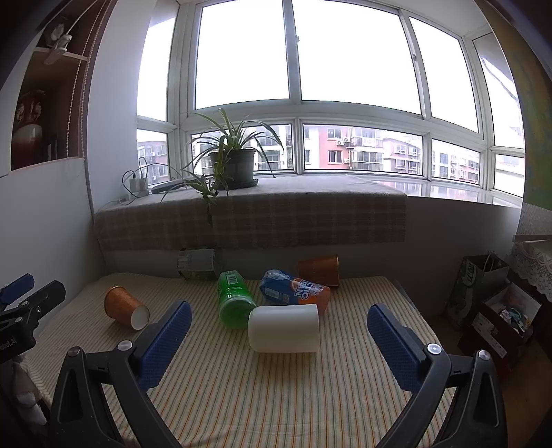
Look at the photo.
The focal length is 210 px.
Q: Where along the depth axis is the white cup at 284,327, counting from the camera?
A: It's 266 millimeters away.
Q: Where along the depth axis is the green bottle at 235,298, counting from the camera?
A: It's 325 millimeters away.
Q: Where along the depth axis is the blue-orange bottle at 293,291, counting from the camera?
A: It's 360 millimeters away.
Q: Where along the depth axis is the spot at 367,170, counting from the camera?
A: It's 1232 millimeters away.
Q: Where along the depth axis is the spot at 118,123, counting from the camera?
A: It's 563 millimeters away.
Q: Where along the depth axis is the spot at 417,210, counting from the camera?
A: It's 479 millimeters away.
